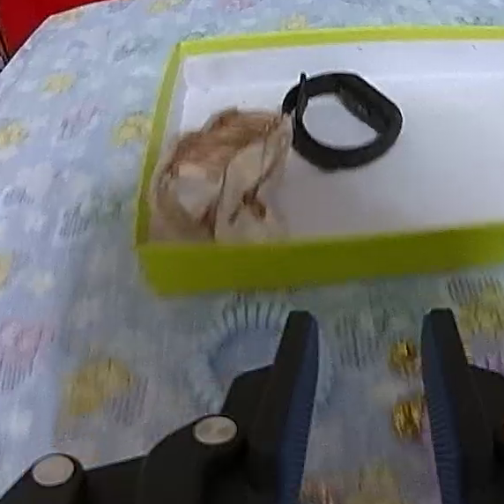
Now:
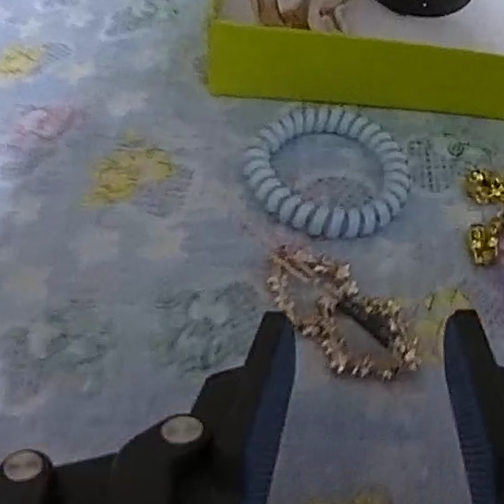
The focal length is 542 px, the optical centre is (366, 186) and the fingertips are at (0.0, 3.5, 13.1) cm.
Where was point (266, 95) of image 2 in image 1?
[205, 291]
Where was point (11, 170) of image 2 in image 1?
[1, 386]
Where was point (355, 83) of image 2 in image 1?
[279, 275]
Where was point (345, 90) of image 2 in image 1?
[274, 278]
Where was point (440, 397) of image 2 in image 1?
out of view
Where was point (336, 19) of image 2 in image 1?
[259, 203]
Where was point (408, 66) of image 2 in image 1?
[323, 256]
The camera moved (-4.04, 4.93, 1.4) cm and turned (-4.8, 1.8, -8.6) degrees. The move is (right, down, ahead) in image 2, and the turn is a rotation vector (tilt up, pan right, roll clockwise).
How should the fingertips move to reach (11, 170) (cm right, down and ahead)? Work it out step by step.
In image 1: (1, 386)
Lens distortion: too large to triangulate
Depth by eye ≈ 15.8 cm
Right of the camera ≈ -12.2 cm
Down from the camera ≈ -0.5 cm
From the fingertips = (right, down, depth) - fingertips = (-12.2, -0.5, 15.8) - (0.0, 3.5, 13.1) = (-12.2, -4.0, 2.7) cm
Between the fingers? no
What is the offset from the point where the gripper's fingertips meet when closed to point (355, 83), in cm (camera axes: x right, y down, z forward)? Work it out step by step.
In image 1: (279, 275)
Lens distortion: small
With the camera's turn undone = (279, 275) rotated by (4.8, -1.8, 8.6) degrees = (253, 214)
Parallax in y = 214 - 83 = 131 px
Pixels from centre = 214 - 186 = 28 px
Depth = (focal length · move down - pixels from centre · move ahead) / parallax = (542 · 4.93 - 28 · 1.4) / 131 = (2672.06 - 39.2) / 131 = 2632.86 / 131 = 20.1 cm
Right of the camera = (x - centre x) · depth / focal length = (355 - 366) · 20.1 / 542 = -0.4 cm
Down from the camera = (y - centre y) · depth / focal length = (83 - 186) · 20.1 / 542 = -3.8 cm
From the fingertips = (right, down, depth) - fingertips = (-0.4, -3.8, 20.1) - (0.0, 3.5, 13.1) = (-0.4, -7.3, 7.0) cm
Between the fingers? no
